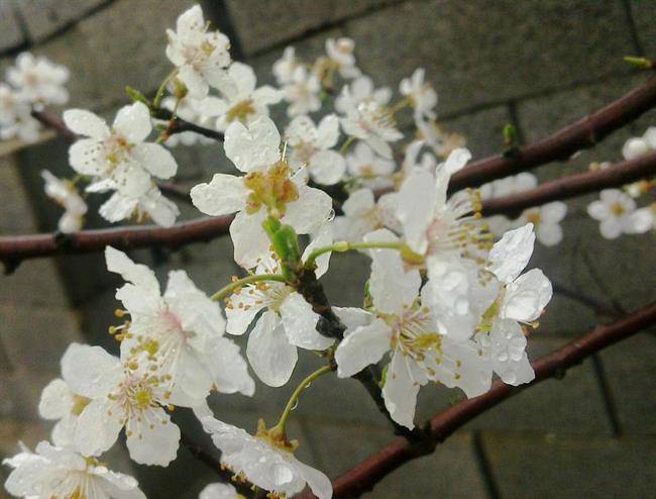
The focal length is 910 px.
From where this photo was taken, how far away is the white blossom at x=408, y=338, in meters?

0.121

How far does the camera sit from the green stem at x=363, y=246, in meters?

0.107

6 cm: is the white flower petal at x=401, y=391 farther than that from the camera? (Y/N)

Y

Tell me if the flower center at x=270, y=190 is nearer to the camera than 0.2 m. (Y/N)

Y

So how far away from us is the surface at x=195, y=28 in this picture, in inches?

6.8

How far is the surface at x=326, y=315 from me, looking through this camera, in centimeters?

11.6

